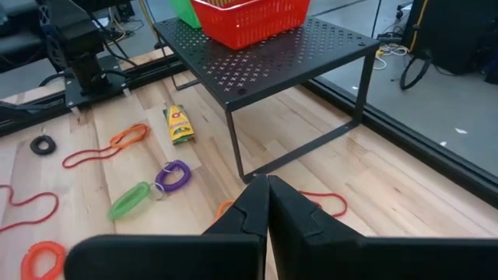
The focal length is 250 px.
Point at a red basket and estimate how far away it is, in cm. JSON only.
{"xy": [239, 22], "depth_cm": 30.8}
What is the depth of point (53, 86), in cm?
61.6
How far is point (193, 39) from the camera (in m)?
0.382
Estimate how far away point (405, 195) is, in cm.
30.6
